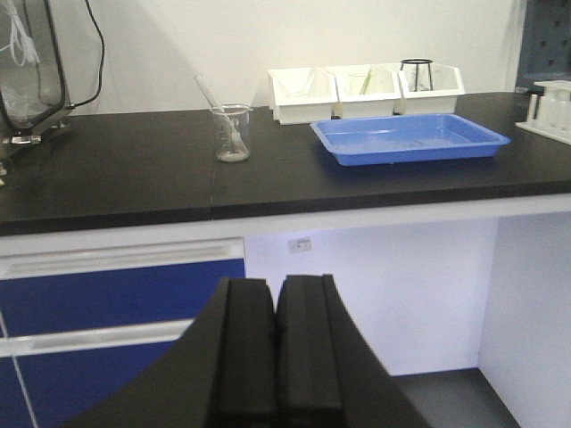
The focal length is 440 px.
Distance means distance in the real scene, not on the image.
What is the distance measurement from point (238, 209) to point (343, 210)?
16.0 centimetres

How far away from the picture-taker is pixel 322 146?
91.3 centimetres

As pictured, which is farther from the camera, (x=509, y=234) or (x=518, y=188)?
(x=509, y=234)

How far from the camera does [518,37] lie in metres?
1.336

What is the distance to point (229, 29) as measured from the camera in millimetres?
1258

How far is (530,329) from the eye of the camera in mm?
1043

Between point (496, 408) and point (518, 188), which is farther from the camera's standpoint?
point (496, 408)

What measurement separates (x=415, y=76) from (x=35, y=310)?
3.229ft

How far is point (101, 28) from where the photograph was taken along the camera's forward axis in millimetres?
1225

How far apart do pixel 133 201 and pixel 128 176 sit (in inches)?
4.82

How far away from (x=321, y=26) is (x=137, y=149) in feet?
2.192

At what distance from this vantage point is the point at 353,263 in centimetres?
114.2

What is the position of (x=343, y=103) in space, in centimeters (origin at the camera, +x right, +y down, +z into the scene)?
(16.4, -22.6, 108.4)

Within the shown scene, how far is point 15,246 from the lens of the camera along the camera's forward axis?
2.144 ft

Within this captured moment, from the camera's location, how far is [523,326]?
1071mm

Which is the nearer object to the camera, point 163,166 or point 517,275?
point 163,166

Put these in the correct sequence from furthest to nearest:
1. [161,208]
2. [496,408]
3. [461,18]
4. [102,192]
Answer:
[461,18] > [496,408] > [102,192] > [161,208]

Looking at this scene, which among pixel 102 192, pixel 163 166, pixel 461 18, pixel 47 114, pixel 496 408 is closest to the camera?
pixel 102 192

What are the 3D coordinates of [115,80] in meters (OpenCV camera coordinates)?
(-0.464, -0.333, 1.279)

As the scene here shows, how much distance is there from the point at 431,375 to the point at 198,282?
0.923 meters

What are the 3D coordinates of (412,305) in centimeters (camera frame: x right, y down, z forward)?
(37.2, 29.9, 121.0)

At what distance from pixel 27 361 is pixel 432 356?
1.035 meters

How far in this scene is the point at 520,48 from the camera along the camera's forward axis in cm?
133.7
